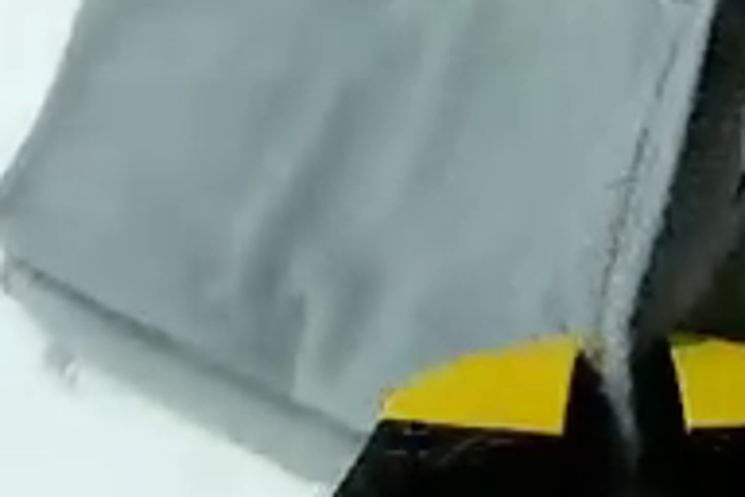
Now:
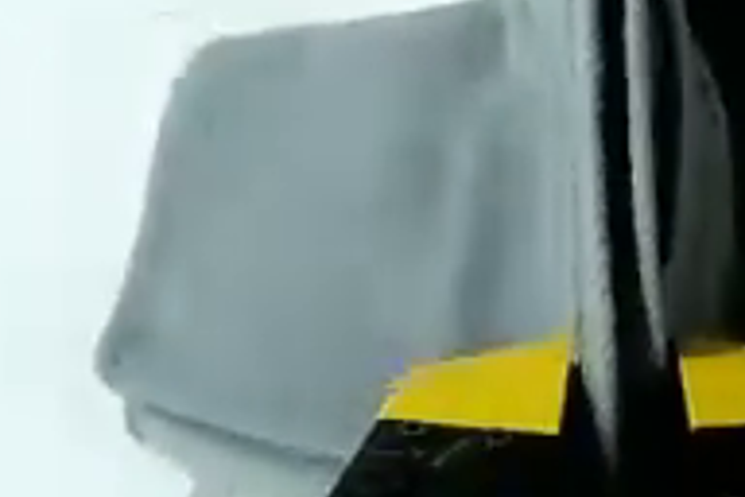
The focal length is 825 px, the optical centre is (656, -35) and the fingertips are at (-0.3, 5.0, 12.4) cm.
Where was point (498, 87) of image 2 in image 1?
[405, 14]
